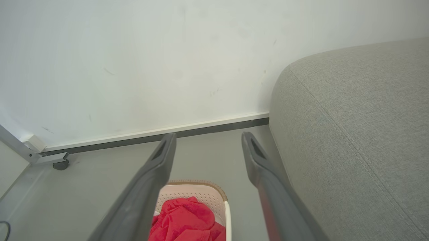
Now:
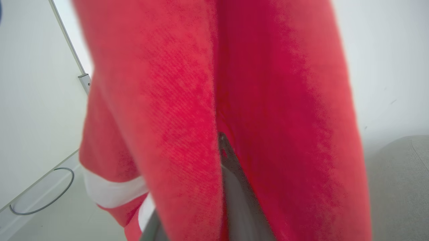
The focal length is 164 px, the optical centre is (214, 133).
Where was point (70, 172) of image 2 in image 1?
[5, 224]
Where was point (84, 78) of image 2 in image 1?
out of view
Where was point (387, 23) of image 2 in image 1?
out of view
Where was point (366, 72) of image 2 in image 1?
[246, 29]
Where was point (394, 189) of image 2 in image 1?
[286, 111]
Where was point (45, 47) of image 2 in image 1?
out of view
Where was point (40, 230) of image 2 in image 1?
out of view
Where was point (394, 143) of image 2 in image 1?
[281, 78]
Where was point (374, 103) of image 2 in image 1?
[262, 53]
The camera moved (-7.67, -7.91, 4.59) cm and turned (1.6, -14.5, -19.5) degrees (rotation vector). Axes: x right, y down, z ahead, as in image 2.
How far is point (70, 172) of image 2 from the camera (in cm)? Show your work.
In image 1: (5, 224)
Lens distortion: too large to triangulate
Depth ≈ 77.6 cm
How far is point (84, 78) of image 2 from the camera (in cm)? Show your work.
In image 1: out of view, so can't triangulate
Depth ≈ 74.3 cm
